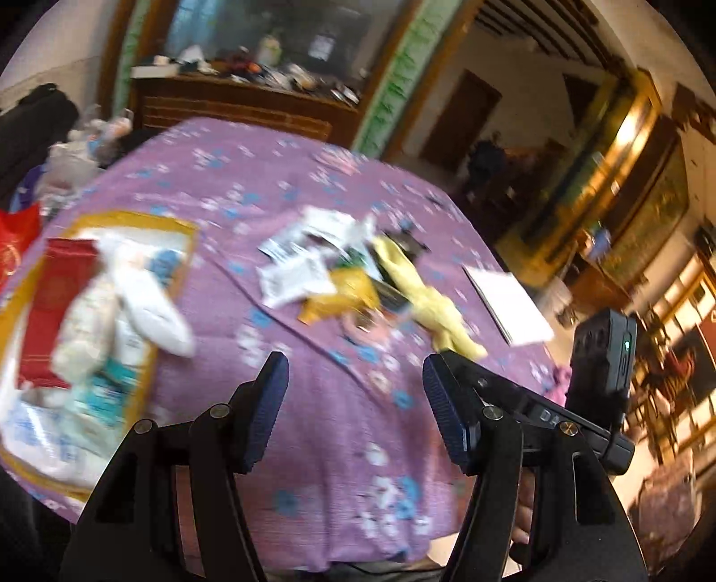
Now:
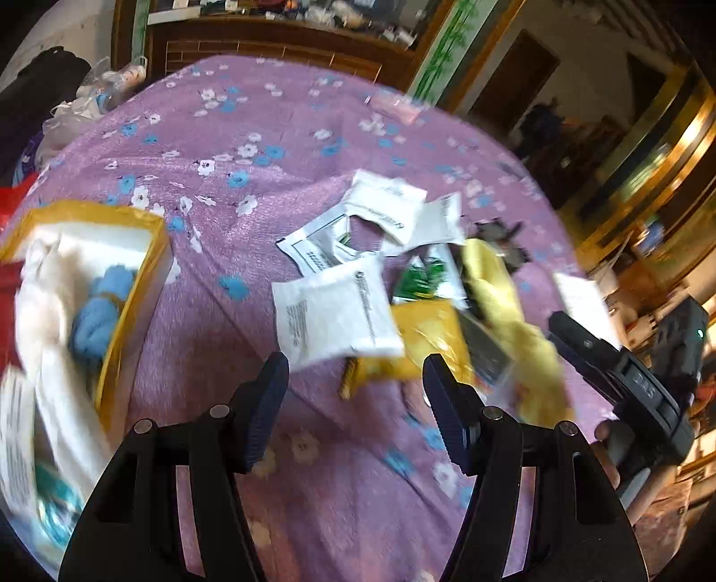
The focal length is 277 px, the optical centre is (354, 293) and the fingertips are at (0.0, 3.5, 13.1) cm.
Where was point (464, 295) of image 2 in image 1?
[378, 271]
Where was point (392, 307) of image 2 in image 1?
[330, 273]
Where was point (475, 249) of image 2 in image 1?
[383, 244]
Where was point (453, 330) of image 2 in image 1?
[367, 283]
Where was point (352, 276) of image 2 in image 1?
[305, 261]
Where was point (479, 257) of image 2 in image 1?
[387, 248]
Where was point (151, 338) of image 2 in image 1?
[187, 295]
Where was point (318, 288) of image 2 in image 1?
[285, 268]
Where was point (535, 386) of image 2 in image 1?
[437, 328]
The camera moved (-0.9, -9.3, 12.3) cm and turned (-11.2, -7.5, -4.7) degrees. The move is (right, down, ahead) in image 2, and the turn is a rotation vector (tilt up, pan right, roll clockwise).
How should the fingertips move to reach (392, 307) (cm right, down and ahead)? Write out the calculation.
Same point in image 1: (330, 273)
Lens distortion: small
With the camera's turn undone = (330, 273) rotated by (11.2, 7.5, 4.7) degrees = (370, 217)
Parallax in y = 217 - 307 = -90 px
Pixels from centre = 217 - 293 = -76 px
Depth = (focal length · move down - pixels from centre · move ahead) / parallax = (277 · (-9.3) - (-76) · 12.3) / (-90) = (-2576.1 - (-934.8)) / (-90) = -1641.3 / (-90) = 18.2 cm
Right of the camera = (x - centre x) · depth / focal length = (392 - 354) · 18.2 / 277 = 2.5 cm
Down from the camera = (y - centre y) · depth / focal length = (307 - 293) · 18.2 / 277 = 0.9 cm
From the fingertips = (right, down, depth) - fingertips = (2.5, 0.9, 18.2) - (0.0, 3.5, 13.1) = (2.5, -2.6, 5.1) cm
Between the fingers? no
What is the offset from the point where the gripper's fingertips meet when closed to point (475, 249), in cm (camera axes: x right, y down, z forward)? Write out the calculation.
Same point in image 1: (383, 244)
Lens distortion: small
With the camera's turn undone = (383, 244) rotated by (11.2, 7.5, 4.7) degrees = (430, 188)
Parallax in y = 188 - 249 = -61 px
Pixels from centre = 188 - 293 = -105 px
Depth = (focal length · move down - pixels from centre · move ahead) / parallax = (277 · (-9.3) - (-105) · 12.3) / (-61) = (-2576.1 - (-1291.5)) / (-61) = -1284.6 / (-61) = 21.1 cm
Right of the camera ≈ 9.9 cm
Down from the camera ≈ -3.6 cm
From the fingertips = (right, down, depth) - fingertips = (9.9, -3.6, 21.1) - (0.0, 3.5, 13.1) = (9.9, -7.1, 8.0) cm
Between the fingers? no
